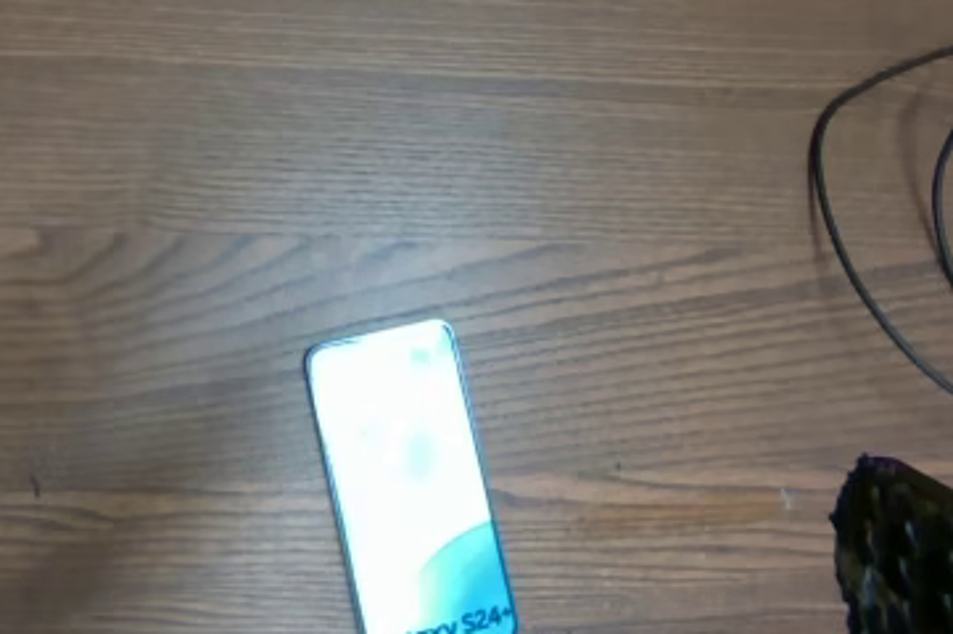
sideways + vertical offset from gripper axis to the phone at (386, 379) Right by 0.01 m; down by 0.19 m.
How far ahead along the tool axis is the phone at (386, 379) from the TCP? About 0.27 m.
